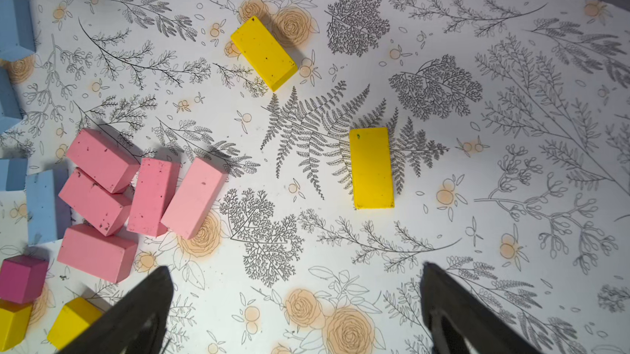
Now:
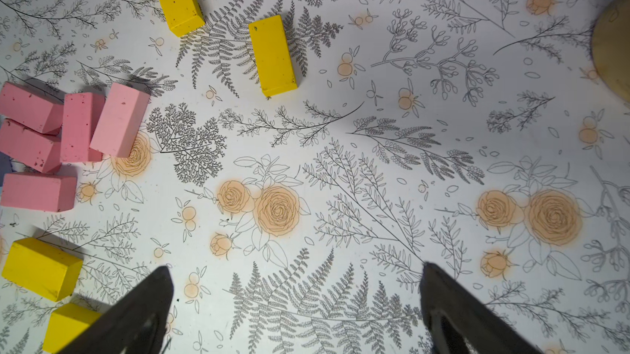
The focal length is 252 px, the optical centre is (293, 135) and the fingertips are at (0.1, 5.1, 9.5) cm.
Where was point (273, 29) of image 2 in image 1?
[377, 142]
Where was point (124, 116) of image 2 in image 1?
[202, 198]
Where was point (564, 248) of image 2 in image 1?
out of view
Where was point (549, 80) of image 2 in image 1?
out of view
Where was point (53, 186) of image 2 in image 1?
[116, 255]
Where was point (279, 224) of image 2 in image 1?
[349, 352]
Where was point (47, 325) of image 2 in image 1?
out of view
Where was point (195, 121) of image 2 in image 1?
[273, 214]
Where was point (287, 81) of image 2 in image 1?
[385, 203]
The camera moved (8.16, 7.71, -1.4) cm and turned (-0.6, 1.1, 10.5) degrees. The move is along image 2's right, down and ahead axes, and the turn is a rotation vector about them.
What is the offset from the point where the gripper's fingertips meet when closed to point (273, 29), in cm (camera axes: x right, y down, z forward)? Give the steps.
In image 1: (377, 142)
Lens distortion: small
With the camera's turn undone = (377, 142) rotated by (0.6, -1.1, -10.5) degrees = (371, 124)
Disparity in x = 371 - 273 = 98 px
Pixels from centre = 371 - 293 = 78 px
Depth = (focal length * move right - pixels from centre * move ahead) / disparity = (252 * 8.16 - 78 * (-1.4)) / 98 = (2056.32 - (-109.2)) / 98 = 2165.52 / 98 = 22.1 cm
Right of the camera ~ -1.8 cm
Down from the camera ~ -8.7 cm
Offset = (right, down, depth) - fingertips = (-1.8, -8.7, 22.1) - (0.1, 5.1, 9.5) = (-1.9, -13.8, 12.6) cm
Between the fingers? no
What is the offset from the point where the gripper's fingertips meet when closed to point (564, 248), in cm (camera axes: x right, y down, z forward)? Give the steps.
In image 1: out of view, so can't triangulate
Depth ~ 19.1 cm
Right of the camera ~ 20.6 cm
Down from the camera ~ 8.1 cm
Offset = (right, down, depth) - fingertips = (20.6, 8.1, 19.1) - (0.1, 5.1, 9.5) = (20.5, 3.0, 9.6) cm
Between the fingers? no
